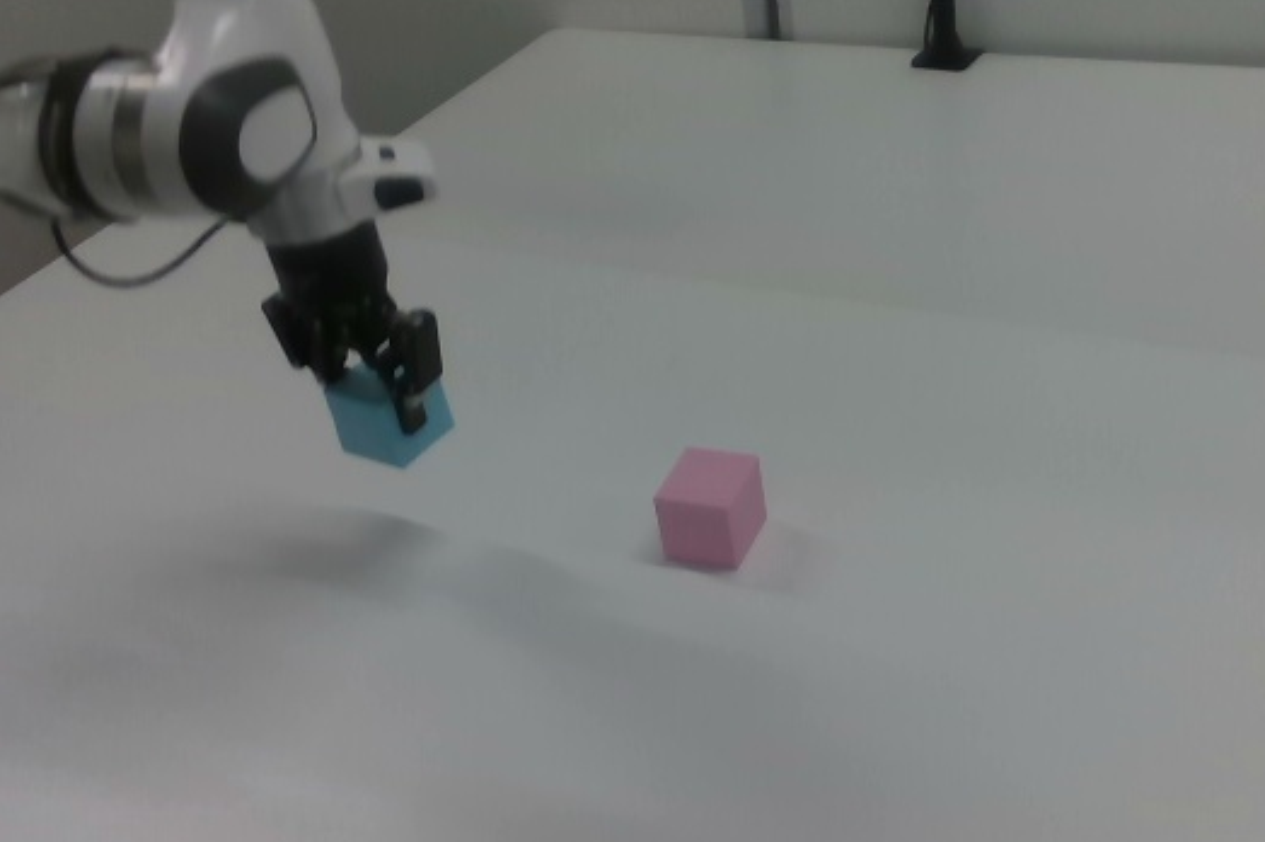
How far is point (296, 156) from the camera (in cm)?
89.4
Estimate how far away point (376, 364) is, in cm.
104.4
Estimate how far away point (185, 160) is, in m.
0.835
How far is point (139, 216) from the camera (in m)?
0.880
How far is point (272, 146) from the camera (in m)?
0.873
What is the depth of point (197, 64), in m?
0.852
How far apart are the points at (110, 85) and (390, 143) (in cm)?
20.2
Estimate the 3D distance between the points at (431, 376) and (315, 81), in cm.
23.2
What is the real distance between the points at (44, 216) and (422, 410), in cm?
29.2
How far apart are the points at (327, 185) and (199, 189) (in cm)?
12.2
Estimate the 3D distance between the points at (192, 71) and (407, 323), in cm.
23.9
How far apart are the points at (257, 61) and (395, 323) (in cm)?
21.8
